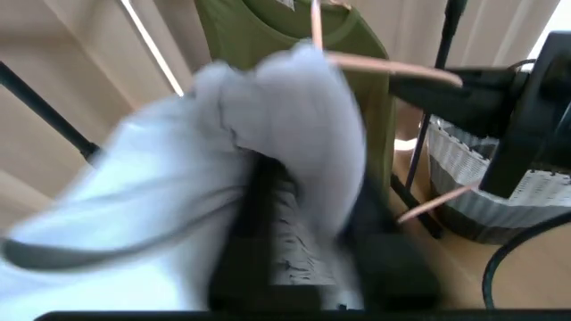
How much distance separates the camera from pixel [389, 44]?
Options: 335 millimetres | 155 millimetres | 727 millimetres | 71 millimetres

727 millimetres

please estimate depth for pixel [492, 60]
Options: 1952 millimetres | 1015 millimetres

1015 millimetres

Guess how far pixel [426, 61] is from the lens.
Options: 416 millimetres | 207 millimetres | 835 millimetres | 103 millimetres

835 millimetres

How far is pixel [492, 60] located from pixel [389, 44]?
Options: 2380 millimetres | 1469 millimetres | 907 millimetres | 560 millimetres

560 millimetres

